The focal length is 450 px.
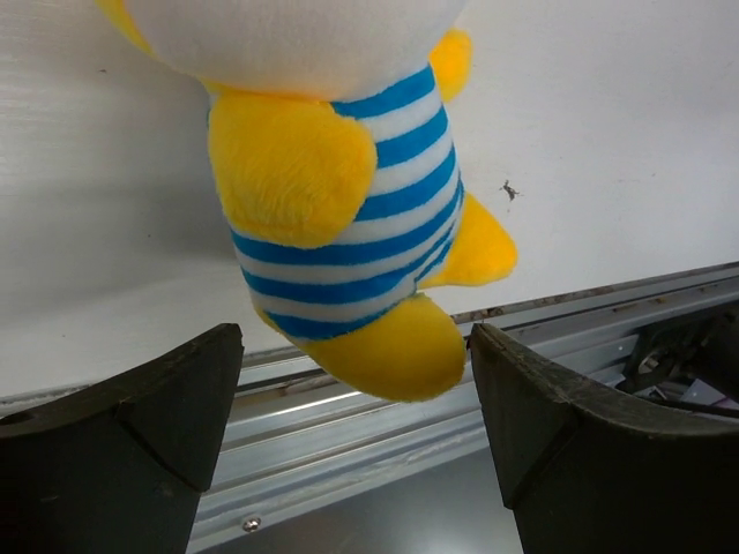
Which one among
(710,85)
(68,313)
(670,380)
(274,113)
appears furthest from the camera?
(670,380)

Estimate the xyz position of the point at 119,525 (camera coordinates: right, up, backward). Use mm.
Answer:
(-46, -44, -80)

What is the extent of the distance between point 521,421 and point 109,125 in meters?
0.144

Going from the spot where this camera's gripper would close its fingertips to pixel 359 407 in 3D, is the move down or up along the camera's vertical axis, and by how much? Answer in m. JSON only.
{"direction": "down", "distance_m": 0.054}

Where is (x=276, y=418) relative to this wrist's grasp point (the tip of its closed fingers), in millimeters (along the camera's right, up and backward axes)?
(-43, -53, -81)

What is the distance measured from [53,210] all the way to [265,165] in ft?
0.324

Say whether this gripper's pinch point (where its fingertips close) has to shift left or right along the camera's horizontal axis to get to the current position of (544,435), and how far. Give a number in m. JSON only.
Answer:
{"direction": "right", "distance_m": 0.040}

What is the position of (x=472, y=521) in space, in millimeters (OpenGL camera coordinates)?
(88, -209, -395)

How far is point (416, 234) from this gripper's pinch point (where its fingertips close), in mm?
48

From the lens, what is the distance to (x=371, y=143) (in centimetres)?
8.9

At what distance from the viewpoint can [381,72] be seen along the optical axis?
9.0 centimetres

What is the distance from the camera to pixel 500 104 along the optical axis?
0.199 meters

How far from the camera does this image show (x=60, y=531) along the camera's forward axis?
0.068 m

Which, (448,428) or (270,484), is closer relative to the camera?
(270,484)

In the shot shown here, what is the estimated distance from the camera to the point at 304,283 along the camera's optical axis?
111mm

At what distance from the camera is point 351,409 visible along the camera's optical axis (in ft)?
0.832

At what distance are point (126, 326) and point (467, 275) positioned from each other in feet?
0.424

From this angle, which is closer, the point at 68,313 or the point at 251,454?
the point at 68,313

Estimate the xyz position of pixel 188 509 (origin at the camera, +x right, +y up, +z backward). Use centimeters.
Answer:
(-4.5, -5.5, -10.9)

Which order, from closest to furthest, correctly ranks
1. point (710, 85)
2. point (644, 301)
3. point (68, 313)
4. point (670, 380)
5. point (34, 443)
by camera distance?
point (34, 443) → point (68, 313) → point (710, 85) → point (644, 301) → point (670, 380)

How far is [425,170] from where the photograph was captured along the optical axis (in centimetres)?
10.8

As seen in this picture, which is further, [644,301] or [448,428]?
[644,301]

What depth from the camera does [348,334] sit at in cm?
12.0

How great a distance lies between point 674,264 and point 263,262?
0.344 meters

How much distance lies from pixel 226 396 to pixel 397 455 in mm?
185

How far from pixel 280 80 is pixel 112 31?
0.258ft

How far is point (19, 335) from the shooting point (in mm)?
155
